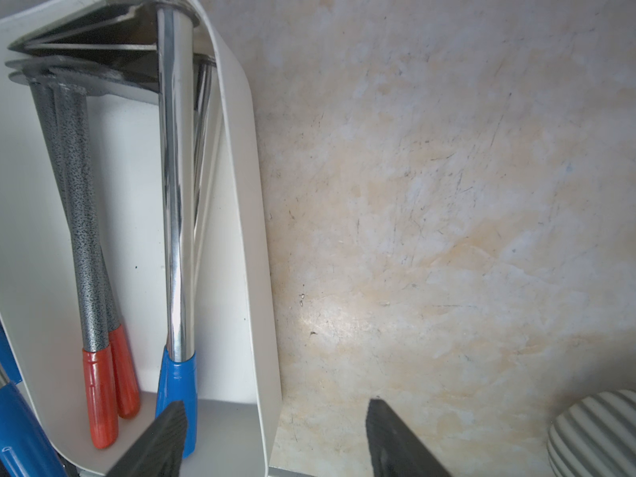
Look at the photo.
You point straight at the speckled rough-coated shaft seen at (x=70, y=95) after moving 17 cm left and 10 cm up.
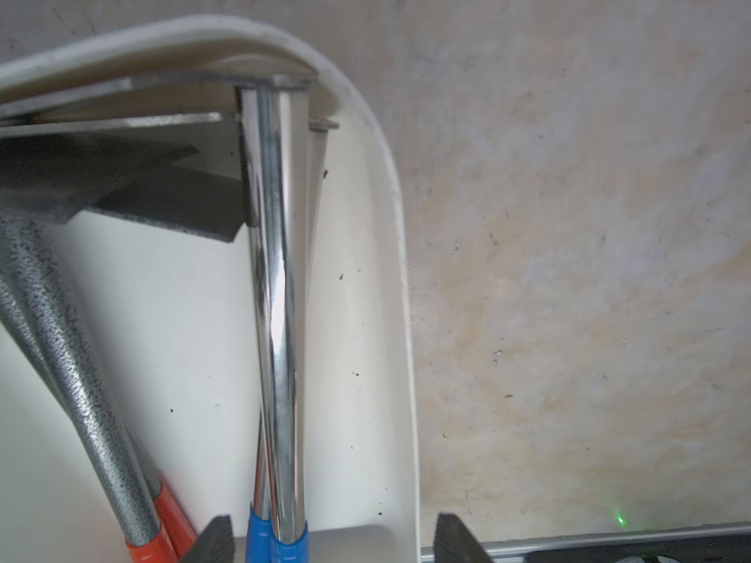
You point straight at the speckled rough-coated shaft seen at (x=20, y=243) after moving 13 cm left and 4 cm up.
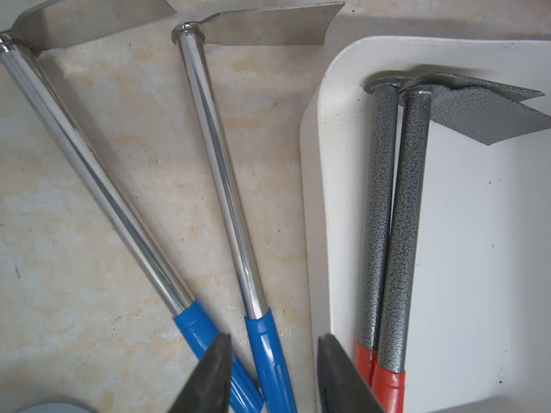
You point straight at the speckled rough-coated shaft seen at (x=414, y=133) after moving 13 cm right and 2 cm up.
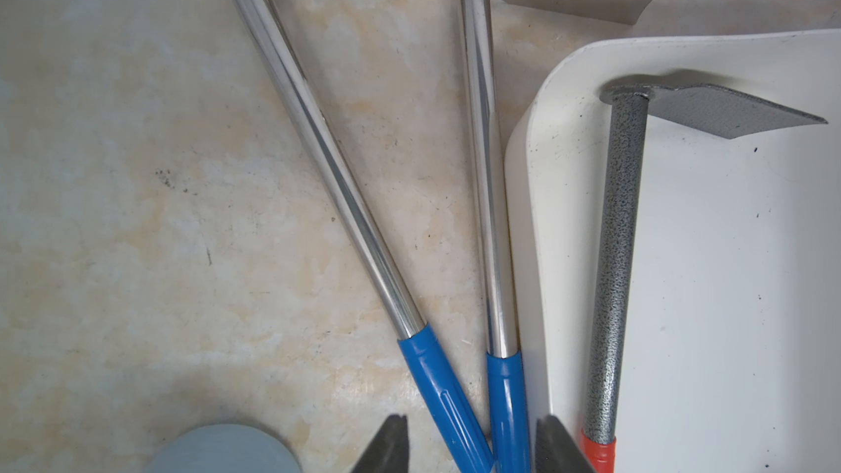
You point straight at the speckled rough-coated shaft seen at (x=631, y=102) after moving 11 cm right and 6 cm up.
